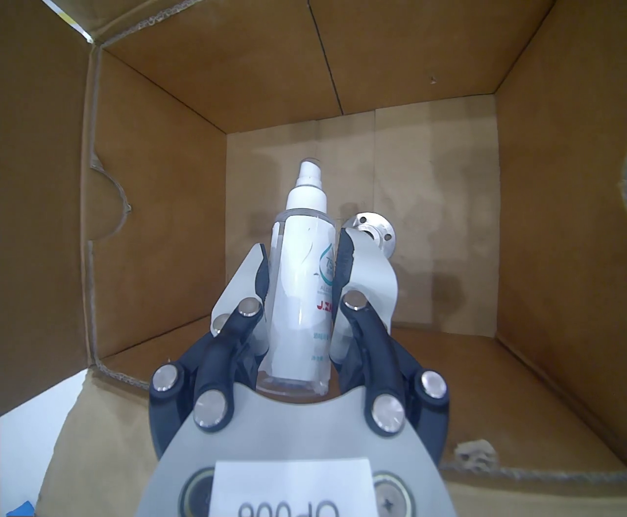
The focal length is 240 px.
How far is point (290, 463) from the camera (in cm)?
4.8
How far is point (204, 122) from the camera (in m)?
0.254
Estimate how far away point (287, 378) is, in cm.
9.9
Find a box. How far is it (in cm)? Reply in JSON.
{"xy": [153, 150], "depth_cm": 20.9}
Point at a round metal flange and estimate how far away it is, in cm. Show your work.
Location: (371, 223)
Edges: (354, 216), (395, 244)
Size in the image = sqrt((395 - 354)^2 + (244 - 216)^2) = 50 px
Real size ≈ 4.9 cm
Depth = focal length * real size / size in the image = 240 * 4.9 / 50 = 23.5 cm
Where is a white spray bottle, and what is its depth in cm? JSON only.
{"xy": [295, 366], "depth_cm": 10.0}
